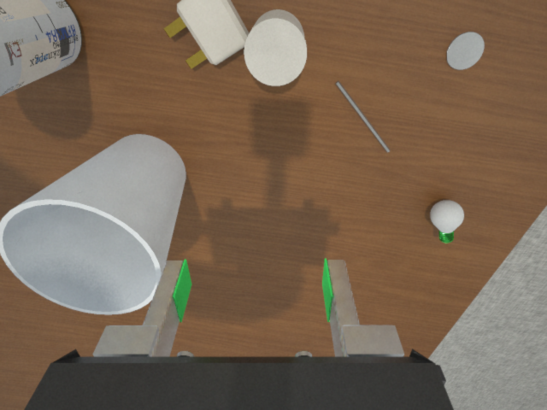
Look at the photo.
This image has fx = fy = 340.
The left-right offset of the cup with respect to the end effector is 12.9 centimetres left.
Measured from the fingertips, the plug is 15.3 centimetres away.
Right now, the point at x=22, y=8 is 18.7 centimetres from the gripper tips.
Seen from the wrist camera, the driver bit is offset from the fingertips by 7.2 centimetres right.
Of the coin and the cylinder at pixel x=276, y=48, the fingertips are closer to the cylinder.
